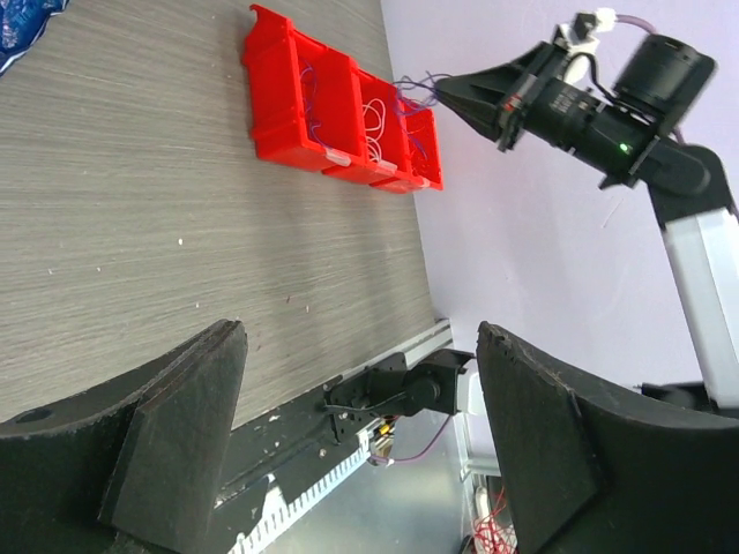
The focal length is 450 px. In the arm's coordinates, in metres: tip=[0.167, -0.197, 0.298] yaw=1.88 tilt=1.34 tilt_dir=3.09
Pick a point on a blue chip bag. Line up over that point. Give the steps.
Blue chip bag: pixel (24, 22)
Spot straight below the gripper: (10, 369)
Gap right in the image ~ -0.043 m (measured in the arm's xy plane; from this camera angle, the point appears right of the landing spot)
Gap up in the image ~ 0.233 m
Image right, in the arm's axes = (cos(yaw), sin(yaw)) = (cos(1.88), sin(1.88)) = (-0.304, 0.953)
Image up, in the arm's axes = (-sin(yaw), cos(yaw)) = (-0.953, -0.304)
Move = gap right * image right + gap up * image up = -0.043 * (-0.304, 0.953) + 0.233 * (-0.953, -0.304) = (-0.209, -0.112) m
New position = tip + move = (0.167, -0.197) + (-0.209, -0.112) = (-0.042, -0.309) m
Length of the move = sqrt((-0.209)**2 + (-0.112)**2) = 0.237 m
Lined up to begin with (within 0.02 m)? 0.237 >= 0.02, so no
